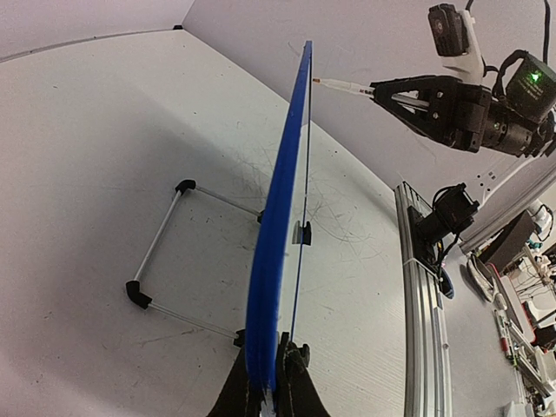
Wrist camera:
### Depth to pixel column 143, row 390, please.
172 mm

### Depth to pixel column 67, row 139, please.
267 mm

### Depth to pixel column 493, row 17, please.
460 mm

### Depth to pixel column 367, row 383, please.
284 mm

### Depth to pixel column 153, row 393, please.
174 mm

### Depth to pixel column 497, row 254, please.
1175 mm

